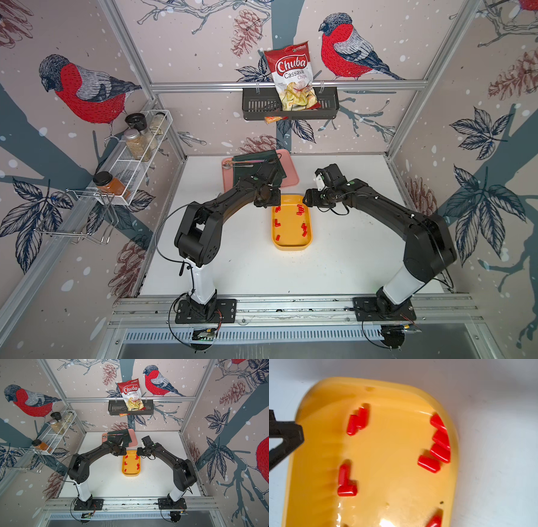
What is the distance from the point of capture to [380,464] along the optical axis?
0.242 metres

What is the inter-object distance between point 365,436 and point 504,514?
6.53 inches

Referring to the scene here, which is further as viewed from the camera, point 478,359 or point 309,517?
point 309,517

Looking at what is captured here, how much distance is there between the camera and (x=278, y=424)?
0.156 meters

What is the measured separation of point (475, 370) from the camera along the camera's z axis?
191 millimetres

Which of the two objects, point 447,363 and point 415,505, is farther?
point 415,505

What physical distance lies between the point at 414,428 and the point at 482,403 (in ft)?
0.243

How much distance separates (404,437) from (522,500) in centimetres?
12.8

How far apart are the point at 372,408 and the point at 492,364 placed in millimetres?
137

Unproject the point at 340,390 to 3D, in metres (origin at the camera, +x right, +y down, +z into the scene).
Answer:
(-0.061, -0.049, 0.204)

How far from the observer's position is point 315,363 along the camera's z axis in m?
0.277

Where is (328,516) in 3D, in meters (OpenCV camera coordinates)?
(-0.090, 0.081, 0.265)

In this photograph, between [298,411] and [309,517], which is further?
[309,517]

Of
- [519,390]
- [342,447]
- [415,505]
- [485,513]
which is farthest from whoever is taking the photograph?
[342,447]

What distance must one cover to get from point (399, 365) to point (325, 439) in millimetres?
116

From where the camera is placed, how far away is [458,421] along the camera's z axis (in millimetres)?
202

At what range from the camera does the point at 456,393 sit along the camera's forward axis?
20.0 cm

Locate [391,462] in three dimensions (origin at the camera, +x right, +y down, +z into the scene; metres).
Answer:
(-0.012, 0.020, 0.235)

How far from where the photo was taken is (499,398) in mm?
184

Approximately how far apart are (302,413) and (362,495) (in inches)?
4.33

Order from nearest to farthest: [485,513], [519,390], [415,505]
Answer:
[519,390], [485,513], [415,505]

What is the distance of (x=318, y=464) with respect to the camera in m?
0.242

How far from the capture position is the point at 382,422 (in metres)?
0.237
